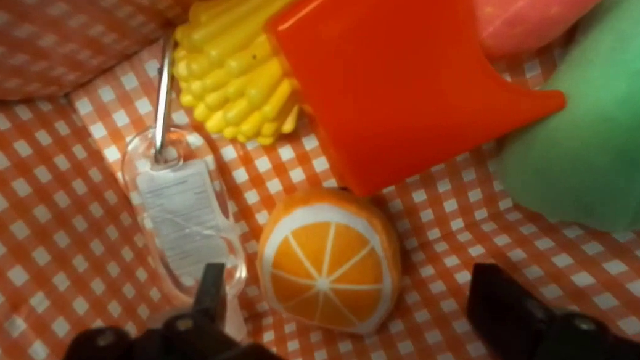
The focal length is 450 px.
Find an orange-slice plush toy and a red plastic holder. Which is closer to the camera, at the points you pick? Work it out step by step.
Orange-slice plush toy: pixel (325, 265), depth: about 16.9 cm
Red plastic holder: pixel (384, 92), depth: about 13.6 cm
Compare the depths: 13.6 < 16.9
Closer to the camera: red plastic holder
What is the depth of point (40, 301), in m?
0.14
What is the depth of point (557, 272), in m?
0.16
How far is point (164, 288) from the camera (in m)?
0.20
